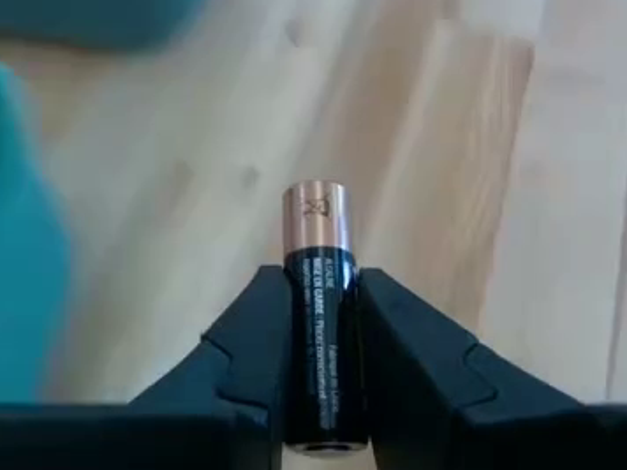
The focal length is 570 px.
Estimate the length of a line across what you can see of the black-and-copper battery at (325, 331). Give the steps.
True span ≈ 4.5 cm
Endpoints: (324, 181), (326, 454)
Span in the image = √((326 − 324)² + (454 − 181)²) = 273 px
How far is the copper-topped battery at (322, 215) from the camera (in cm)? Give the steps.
True span ≈ 1.1 cm
Endpoints: (285, 216), (348, 215)
Span in the image = √((348 − 285)² + (216 − 215)²) = 63 px
Distance = focal length × true span ÷ span in the image = 570 × 1.1 ÷ 63 = 10.0 cm
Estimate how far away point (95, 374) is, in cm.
18.9
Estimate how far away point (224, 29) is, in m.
0.253
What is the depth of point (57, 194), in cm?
21.9
